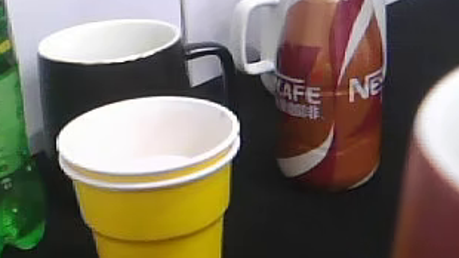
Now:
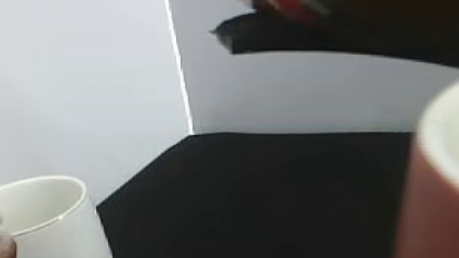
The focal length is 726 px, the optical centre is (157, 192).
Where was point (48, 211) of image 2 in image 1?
out of view
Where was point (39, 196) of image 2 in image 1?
out of view
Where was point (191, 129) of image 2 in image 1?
out of view
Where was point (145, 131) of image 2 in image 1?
out of view
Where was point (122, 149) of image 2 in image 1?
out of view
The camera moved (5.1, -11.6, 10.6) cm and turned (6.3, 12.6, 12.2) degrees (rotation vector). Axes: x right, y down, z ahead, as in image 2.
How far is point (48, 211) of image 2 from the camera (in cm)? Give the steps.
In image 1: out of view, so can't triangulate
Estimated depth ≈ 45.4 cm
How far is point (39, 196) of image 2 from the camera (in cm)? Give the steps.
In image 1: out of view, so can't triangulate
Estimated depth ≈ 45.9 cm
